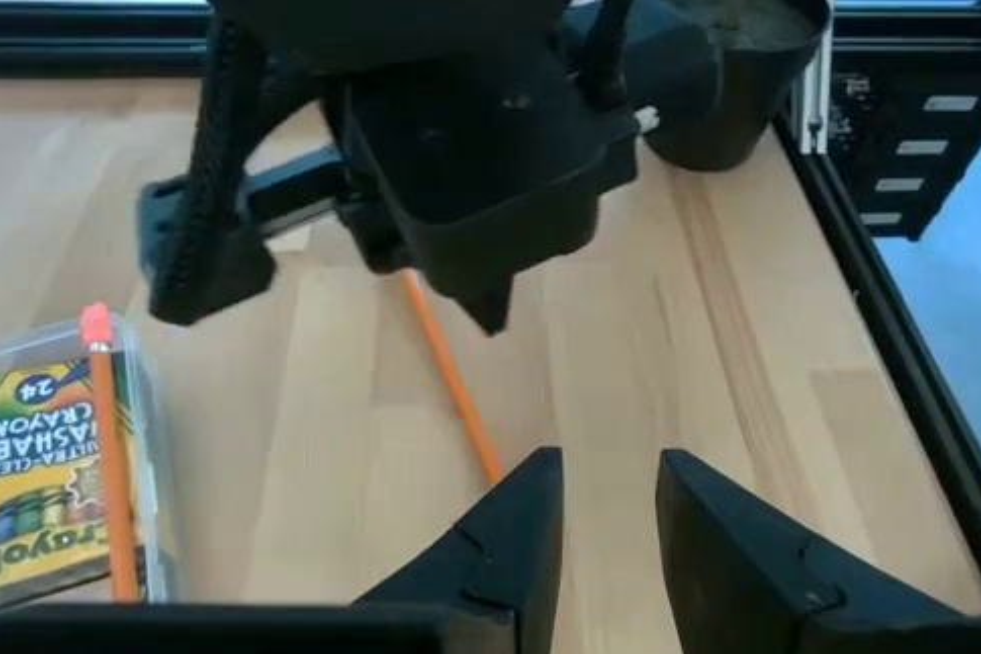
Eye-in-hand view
Horizontal move in the image needed to bring the yellow-green crayon box at pixel (x=17, y=507) to the dark plant pot at pixel (x=704, y=146): right.
Vertical direction of the yellow-green crayon box at pixel (x=17, y=507) from the dark plant pot at pixel (x=704, y=146) in the frame: down
Pushing the yellow-green crayon box at pixel (x=17, y=507) to the dark plant pot at pixel (x=704, y=146) moves it, in depth from the camera, farther
